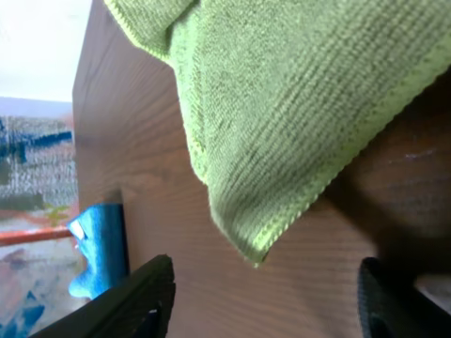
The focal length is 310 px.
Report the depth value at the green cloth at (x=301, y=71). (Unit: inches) About 2.9 inches.
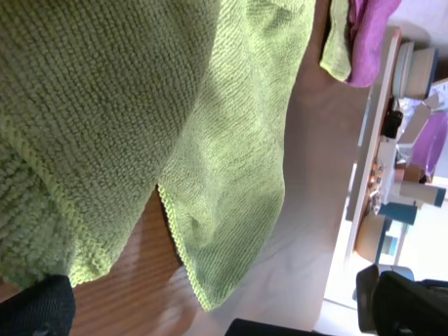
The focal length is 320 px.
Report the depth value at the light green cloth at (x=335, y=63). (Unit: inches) About 14.6 inches.
